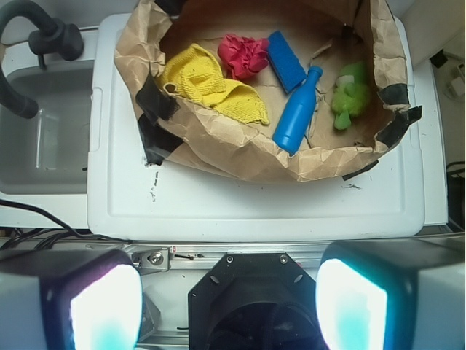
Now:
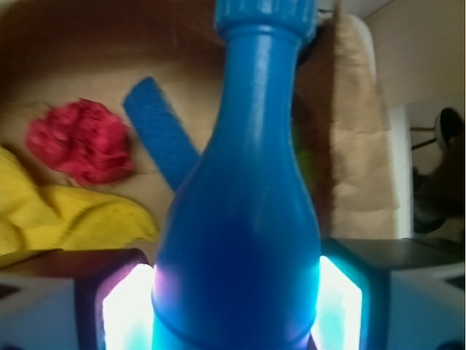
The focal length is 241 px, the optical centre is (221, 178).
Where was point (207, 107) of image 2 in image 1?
[306, 52]
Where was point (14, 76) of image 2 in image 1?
[206, 26]
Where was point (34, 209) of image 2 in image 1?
[213, 81]
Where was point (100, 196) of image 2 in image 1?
[244, 85]
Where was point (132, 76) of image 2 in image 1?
[267, 34]
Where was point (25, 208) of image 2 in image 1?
[209, 80]
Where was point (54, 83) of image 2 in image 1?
[227, 32]
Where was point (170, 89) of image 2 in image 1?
[287, 42]
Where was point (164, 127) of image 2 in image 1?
[285, 54]
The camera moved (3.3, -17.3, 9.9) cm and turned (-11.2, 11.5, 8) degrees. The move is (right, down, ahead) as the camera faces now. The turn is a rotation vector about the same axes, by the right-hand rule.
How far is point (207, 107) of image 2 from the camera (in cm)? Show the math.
In image 1: (306, 52)
Lens distortion: small
Without the rotation = (306, 52) rotated by (11.2, -11.5, -8) degrees = (239, -17)
Parallax in y = -17 - 107 = -124 px
Pixels from centre = -17 - 178 = -195 px
Depth = (focal length * move down - pixels from centre * move ahead) / parallax = (241 * (-17.3) - (-195) * 9.9) / (-124) = (-4169.3 - (-1930.5)) / (-124) = -2238.8 / (-124) = 18.1 cm
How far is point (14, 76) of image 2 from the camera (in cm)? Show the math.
In image 1: (206, 26)
Lens distortion: too large to triangulate
Estimated depth ~ 14.5 cm
